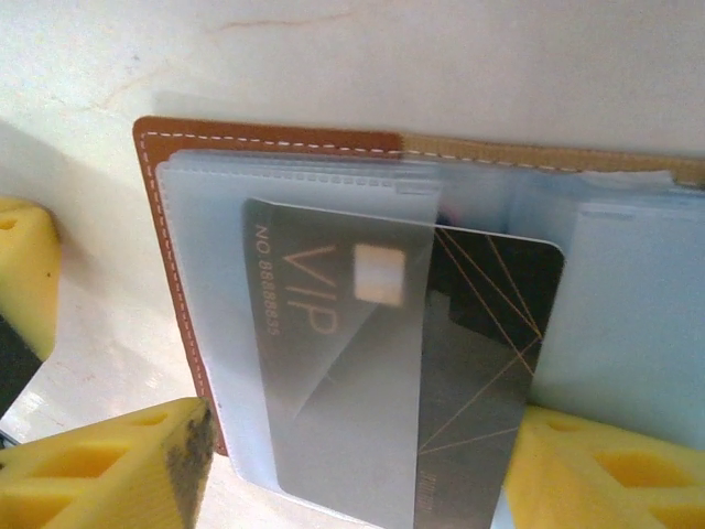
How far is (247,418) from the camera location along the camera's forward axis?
11.1 cm

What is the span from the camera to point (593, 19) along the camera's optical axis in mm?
57

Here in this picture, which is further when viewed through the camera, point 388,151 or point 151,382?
point 151,382

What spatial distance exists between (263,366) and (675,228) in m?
0.08

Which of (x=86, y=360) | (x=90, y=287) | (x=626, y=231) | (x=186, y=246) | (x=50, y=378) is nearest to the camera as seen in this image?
(x=626, y=231)

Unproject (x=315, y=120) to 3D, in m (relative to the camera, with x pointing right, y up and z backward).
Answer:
(-0.006, 0.027, -0.080)

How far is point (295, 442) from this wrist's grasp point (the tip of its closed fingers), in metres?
0.02

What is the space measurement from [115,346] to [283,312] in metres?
0.09

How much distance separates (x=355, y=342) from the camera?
0.09 m

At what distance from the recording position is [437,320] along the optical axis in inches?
2.98

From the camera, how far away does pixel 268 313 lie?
9.1cm

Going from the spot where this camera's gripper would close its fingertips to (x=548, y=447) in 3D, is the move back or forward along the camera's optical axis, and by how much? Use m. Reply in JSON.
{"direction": "back", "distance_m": 0.023}

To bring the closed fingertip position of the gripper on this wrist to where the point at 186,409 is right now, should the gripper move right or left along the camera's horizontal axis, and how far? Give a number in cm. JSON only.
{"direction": "left", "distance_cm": 3.3}

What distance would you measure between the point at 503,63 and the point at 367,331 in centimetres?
5.0

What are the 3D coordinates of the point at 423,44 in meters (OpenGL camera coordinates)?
(0.011, 0.034, -0.067)

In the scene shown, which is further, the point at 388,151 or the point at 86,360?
the point at 86,360

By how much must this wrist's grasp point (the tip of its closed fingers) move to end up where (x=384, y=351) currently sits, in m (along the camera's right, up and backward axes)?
(0.005, 0.017, 0.011)

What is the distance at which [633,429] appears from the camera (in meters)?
0.08

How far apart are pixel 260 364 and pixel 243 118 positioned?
0.05 m

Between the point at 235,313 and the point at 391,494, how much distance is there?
0.06 metres

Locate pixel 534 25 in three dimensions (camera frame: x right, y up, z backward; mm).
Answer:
(26, 33, -60)

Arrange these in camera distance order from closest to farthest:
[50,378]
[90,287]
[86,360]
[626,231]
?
[626,231] < [90,287] < [86,360] < [50,378]

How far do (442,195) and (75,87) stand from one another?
90 millimetres

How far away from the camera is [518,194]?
0.07 meters

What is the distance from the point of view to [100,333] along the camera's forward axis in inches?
5.83

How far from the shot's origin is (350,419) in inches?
3.78

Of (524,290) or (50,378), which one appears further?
(50,378)
